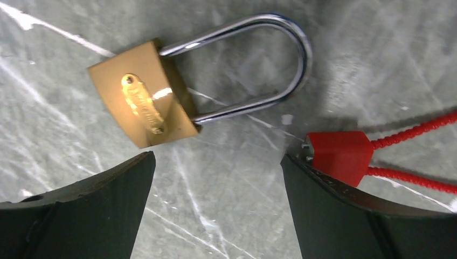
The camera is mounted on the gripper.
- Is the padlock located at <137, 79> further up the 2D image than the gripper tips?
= yes
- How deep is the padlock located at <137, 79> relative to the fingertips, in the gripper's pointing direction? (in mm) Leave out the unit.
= 16
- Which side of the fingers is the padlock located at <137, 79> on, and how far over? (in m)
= left 0.041
